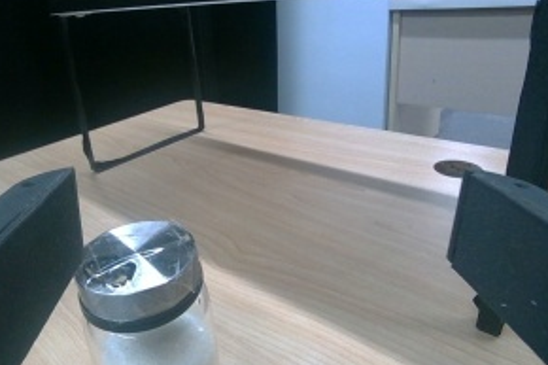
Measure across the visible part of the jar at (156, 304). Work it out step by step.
True span ≈ 6.3 cm
Edge pixels: (84, 314), (208, 297)
Span in pixels = sqrt((208 - 84)^2 + (314 - 297)^2) = 125 px
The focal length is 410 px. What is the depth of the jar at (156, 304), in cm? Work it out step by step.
Distance = focal length * true span / span in pixels = 410 * 6.3 / 125 = 20.7 cm
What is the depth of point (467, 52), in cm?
158.5
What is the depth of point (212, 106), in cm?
102.2
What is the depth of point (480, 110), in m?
1.622
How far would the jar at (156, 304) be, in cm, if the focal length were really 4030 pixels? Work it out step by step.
Distance = focal length * true span / span in pixels = 4030 * 6.3 / 125 = 203.1 cm
